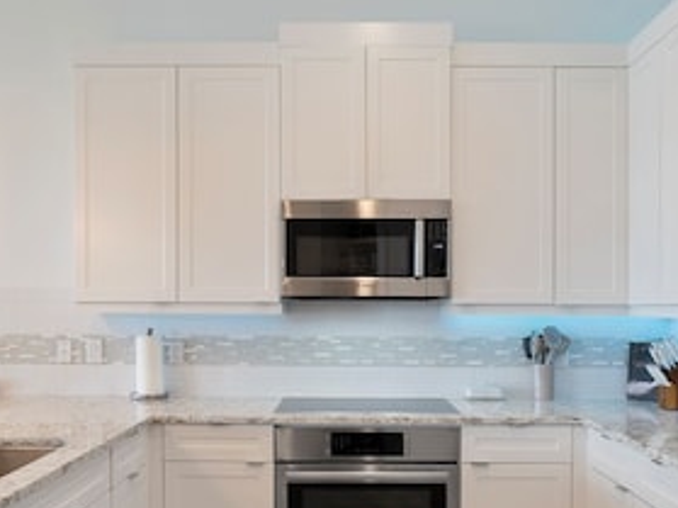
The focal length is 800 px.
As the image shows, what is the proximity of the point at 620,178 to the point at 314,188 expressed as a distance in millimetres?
1346

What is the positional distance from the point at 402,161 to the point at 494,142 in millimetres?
416

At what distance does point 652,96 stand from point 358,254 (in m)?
1.37

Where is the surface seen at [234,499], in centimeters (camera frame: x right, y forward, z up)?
(-42, 325, -100)

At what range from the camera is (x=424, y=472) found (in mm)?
3167

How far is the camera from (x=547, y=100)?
138 inches

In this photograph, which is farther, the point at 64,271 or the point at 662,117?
the point at 64,271

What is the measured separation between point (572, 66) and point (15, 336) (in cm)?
287

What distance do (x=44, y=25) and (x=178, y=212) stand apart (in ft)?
4.03

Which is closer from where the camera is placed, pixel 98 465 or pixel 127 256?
pixel 98 465

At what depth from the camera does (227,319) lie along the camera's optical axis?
3.89 m

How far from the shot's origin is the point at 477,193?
351 cm

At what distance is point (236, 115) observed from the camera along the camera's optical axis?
3.63 meters

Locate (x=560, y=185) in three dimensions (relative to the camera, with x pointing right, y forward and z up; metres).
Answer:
(0.98, 3.49, 0.30)

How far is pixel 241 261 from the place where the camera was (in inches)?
142

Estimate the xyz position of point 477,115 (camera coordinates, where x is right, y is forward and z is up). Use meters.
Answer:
(0.62, 3.54, 0.60)

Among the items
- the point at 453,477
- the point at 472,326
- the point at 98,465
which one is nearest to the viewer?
the point at 98,465

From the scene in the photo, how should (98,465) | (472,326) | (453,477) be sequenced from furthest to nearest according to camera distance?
(472,326)
(453,477)
(98,465)

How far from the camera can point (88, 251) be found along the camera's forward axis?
3.65m

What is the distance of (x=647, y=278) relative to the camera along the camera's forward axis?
315cm

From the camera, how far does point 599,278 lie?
3.45 metres

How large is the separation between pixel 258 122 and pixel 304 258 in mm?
631
